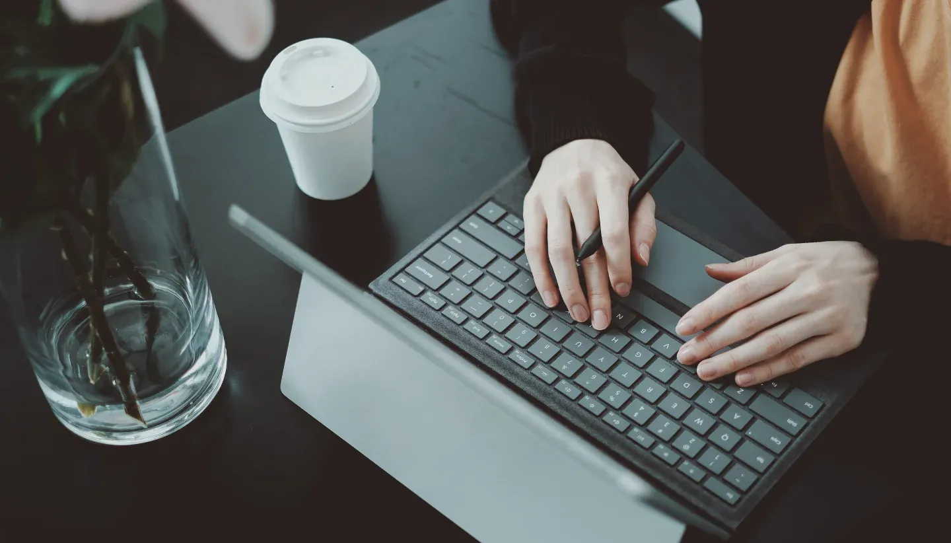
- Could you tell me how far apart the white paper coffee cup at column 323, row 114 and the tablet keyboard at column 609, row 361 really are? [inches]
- 9.2 in.
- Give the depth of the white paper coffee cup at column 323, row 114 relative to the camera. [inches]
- 29.7 in.
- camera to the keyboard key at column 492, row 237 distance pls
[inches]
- 31.0 in.
